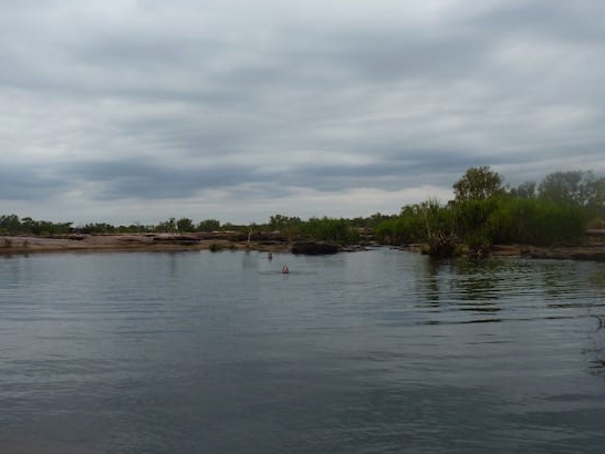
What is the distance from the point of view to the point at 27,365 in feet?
60.1

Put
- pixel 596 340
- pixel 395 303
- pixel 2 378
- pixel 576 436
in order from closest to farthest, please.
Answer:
1. pixel 576 436
2. pixel 2 378
3. pixel 596 340
4. pixel 395 303

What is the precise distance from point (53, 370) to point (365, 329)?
13192 mm

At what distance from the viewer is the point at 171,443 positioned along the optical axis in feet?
37.7

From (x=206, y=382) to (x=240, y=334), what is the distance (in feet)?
26.5

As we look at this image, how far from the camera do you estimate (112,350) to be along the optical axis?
20852mm

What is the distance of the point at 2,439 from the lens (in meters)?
11.6

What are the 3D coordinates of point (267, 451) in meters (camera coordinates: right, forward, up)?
(-0.72, 11.11, -4.53)

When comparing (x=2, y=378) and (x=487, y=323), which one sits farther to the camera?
(x=487, y=323)

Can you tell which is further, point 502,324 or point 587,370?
point 502,324

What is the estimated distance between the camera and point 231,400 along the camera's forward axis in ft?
47.3

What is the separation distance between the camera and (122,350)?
68.2 ft

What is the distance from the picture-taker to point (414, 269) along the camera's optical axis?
203 feet

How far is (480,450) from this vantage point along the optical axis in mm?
11105

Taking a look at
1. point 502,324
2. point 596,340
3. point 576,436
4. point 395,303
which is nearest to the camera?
point 576,436

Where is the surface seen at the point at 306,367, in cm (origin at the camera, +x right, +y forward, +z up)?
(14, 1797, -457)

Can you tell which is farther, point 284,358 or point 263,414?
point 284,358

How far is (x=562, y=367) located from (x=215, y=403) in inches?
433

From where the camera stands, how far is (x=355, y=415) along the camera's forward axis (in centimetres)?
1315

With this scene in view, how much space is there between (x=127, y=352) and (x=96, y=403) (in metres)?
6.24

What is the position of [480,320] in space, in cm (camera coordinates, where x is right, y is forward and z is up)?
(861, 2680, -453)

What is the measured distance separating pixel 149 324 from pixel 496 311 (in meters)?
18.0

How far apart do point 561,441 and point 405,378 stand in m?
5.33
